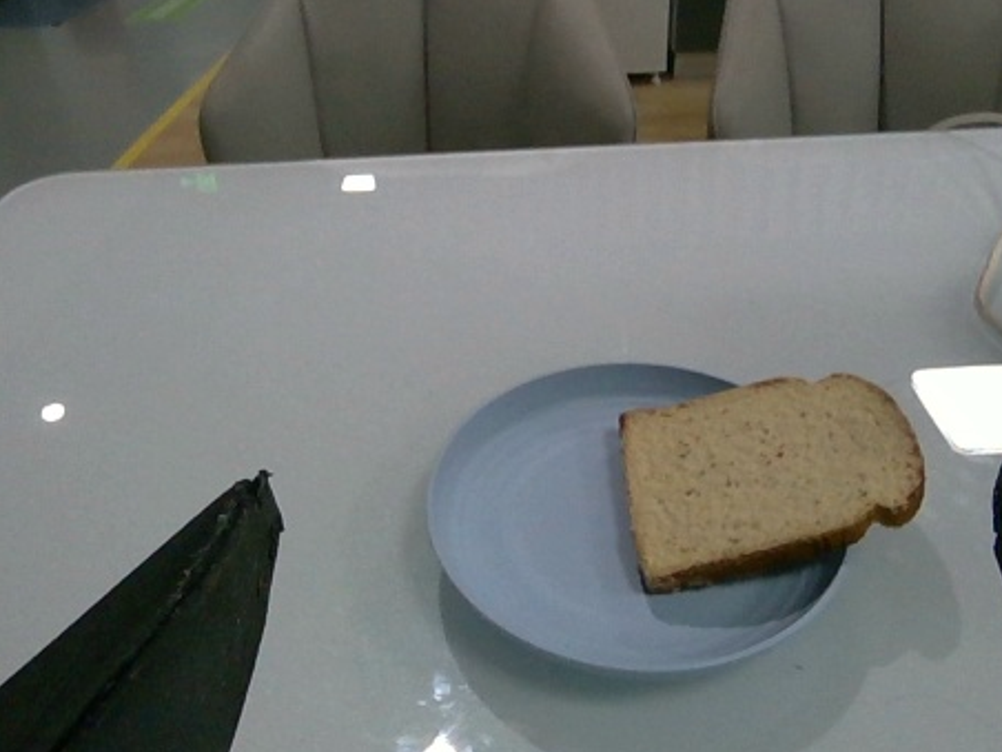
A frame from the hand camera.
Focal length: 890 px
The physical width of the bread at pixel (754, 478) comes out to 13.2 cm.
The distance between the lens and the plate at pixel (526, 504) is 44.2 cm.
